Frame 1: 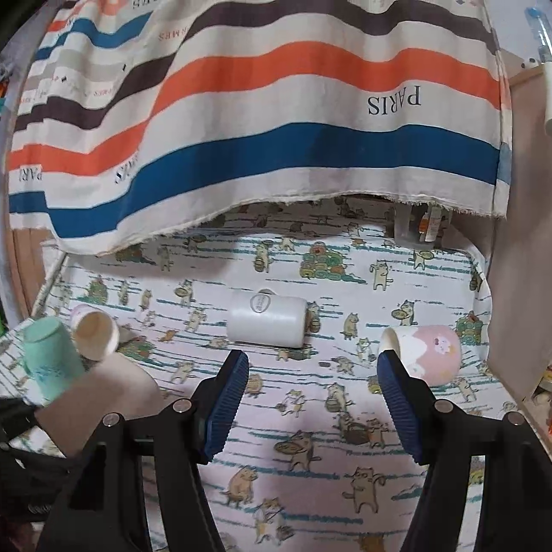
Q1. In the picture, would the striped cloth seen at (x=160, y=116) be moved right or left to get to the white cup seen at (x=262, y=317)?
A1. right

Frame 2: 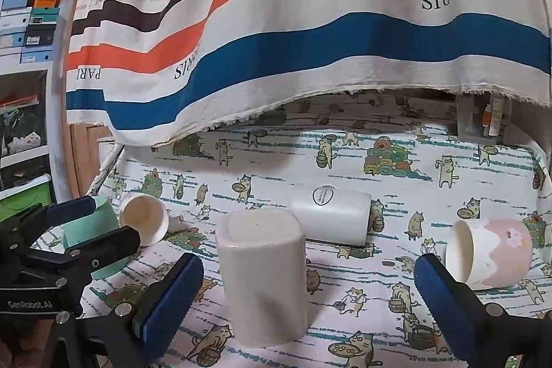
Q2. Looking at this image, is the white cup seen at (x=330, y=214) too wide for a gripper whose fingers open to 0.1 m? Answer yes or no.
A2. no

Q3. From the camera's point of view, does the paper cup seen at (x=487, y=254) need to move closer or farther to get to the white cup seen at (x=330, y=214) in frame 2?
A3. farther

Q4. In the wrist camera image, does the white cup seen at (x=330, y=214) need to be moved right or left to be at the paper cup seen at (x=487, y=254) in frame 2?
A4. right

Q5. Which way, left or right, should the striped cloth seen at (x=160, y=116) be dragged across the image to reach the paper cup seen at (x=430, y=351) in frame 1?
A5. right

